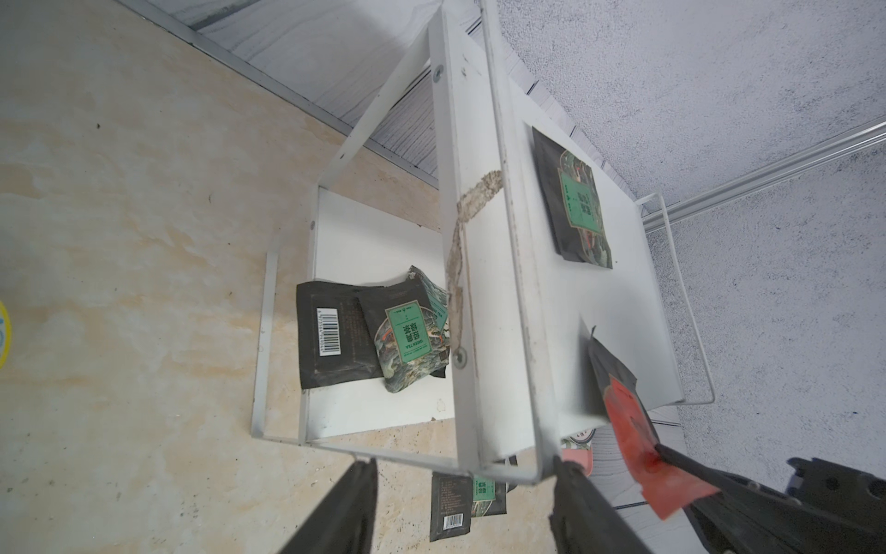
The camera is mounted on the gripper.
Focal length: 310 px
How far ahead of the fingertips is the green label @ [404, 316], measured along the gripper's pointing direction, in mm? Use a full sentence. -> Along the tool axis, the green label @ [404, 316] sits beyond the tool tip by 186 millimetres.
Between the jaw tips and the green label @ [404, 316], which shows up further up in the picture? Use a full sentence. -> In the picture, the green label @ [404, 316] appears further up.
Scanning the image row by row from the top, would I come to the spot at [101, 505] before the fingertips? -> No.
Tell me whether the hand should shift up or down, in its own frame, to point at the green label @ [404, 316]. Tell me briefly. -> Go down.
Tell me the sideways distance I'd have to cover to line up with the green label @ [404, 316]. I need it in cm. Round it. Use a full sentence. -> The side-to-side move that centers the gripper on the green label @ [404, 316] is 5 centimetres to the left.
